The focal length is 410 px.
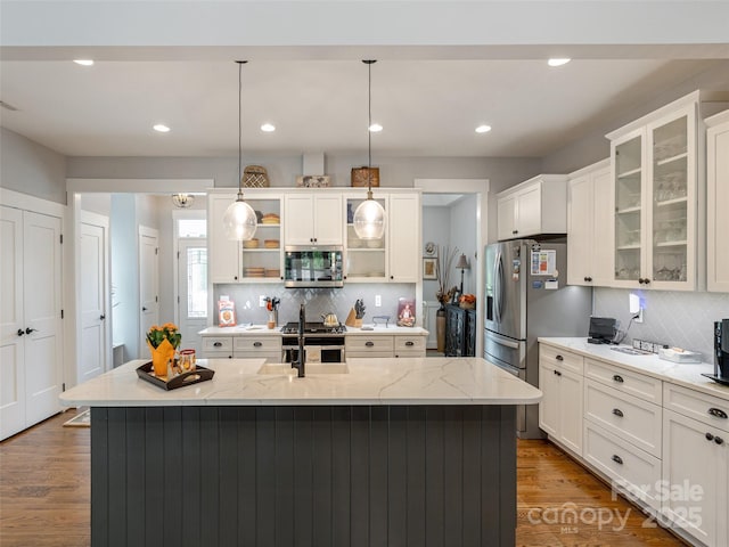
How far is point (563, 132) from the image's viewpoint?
3.83 metres

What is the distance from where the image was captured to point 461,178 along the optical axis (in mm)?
4676

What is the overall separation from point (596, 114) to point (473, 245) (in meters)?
3.30

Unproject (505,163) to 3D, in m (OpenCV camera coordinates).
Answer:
(1.63, -1.27, 4.69)

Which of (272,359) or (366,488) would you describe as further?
(272,359)

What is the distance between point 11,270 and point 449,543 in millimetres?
4354

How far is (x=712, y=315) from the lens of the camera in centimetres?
262

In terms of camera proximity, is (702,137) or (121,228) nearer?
(702,137)

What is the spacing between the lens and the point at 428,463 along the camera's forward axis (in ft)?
6.73

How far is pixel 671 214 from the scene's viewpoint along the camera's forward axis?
256 cm

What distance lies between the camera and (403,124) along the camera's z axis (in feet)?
11.9

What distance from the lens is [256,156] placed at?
15.1ft

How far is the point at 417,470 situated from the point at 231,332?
105 inches

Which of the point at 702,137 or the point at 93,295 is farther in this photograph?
the point at 93,295

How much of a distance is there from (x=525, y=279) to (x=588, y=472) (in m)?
1.60

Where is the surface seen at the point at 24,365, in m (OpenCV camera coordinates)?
(-3.31, 0.89, 3.95)

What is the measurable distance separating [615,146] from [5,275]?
5323 mm

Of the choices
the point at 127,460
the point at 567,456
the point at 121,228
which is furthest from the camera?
the point at 121,228

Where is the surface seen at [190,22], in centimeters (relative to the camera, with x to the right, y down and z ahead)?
(-79, -114, 183)

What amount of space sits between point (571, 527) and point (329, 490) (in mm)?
1587

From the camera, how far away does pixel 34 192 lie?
4121 millimetres

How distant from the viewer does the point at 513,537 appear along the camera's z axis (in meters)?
2.06

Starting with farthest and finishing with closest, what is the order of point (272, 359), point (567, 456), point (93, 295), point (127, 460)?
point (93, 295), point (272, 359), point (567, 456), point (127, 460)
